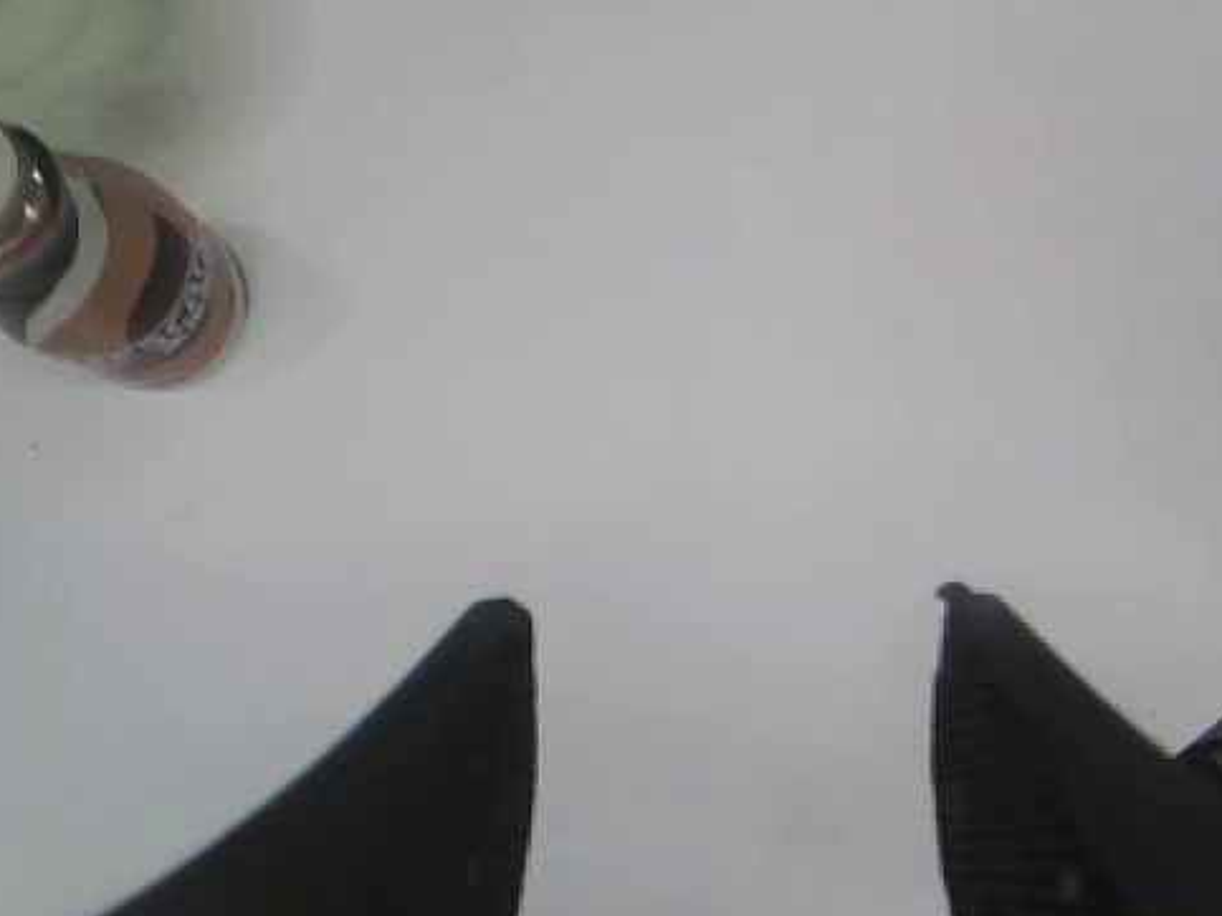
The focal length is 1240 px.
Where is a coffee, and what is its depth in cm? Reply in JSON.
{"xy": [92, 261], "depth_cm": 31.7}
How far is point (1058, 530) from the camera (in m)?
0.442
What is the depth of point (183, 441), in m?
0.416
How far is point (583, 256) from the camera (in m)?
0.438
